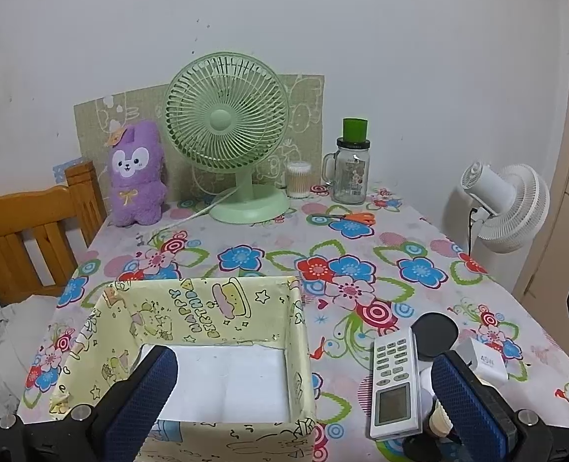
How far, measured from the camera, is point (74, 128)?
1.869ft

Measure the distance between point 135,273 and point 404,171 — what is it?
72.5 cm

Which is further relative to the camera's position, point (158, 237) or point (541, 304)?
point (541, 304)

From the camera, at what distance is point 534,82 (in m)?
0.712

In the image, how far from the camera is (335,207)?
648mm

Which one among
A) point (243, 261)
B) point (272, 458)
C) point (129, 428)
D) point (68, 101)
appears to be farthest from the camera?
point (68, 101)

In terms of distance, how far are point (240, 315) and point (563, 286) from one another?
1378 millimetres

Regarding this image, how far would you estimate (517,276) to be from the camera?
1.172 m

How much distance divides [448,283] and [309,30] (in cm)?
60.0

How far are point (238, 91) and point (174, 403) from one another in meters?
0.431

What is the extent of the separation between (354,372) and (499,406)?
246mm

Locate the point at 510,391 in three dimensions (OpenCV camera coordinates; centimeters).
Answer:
(24.8, 17.1, 23.1)

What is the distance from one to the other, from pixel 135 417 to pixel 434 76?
900 millimetres

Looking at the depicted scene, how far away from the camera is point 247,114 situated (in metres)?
0.457

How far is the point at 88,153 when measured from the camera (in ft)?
1.986

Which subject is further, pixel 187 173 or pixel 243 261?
pixel 187 173

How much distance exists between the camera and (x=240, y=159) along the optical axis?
1.669ft

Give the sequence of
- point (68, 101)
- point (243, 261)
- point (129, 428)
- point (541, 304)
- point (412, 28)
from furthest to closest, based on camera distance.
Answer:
point (541, 304) → point (412, 28) → point (68, 101) → point (243, 261) → point (129, 428)

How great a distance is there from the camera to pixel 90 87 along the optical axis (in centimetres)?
53.9

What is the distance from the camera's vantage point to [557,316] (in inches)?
35.78

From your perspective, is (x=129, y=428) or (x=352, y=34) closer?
(x=129, y=428)

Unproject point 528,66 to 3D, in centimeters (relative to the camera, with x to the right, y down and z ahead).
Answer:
(81.4, -60.1, 68.0)

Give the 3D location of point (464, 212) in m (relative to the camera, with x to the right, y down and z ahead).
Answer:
(0.619, -0.077, 0.928)
